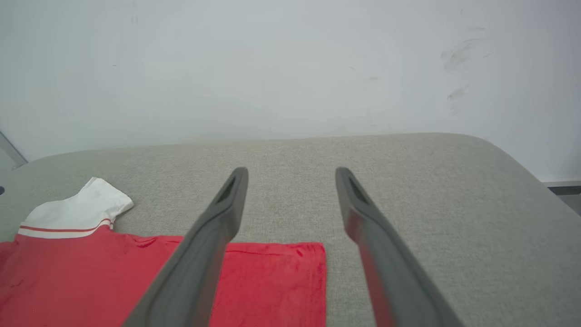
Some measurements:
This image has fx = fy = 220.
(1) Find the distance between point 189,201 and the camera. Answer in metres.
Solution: Approx. 0.321 metres.
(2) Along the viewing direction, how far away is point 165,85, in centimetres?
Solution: Approx. 58.6 centimetres.
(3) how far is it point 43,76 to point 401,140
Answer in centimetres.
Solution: Approx. 96.9 centimetres.
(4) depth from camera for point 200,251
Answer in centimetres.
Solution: Approx. 6.7 centimetres.
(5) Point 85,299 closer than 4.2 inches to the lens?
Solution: Nope.
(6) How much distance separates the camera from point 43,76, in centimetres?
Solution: Approx. 60.5 centimetres.
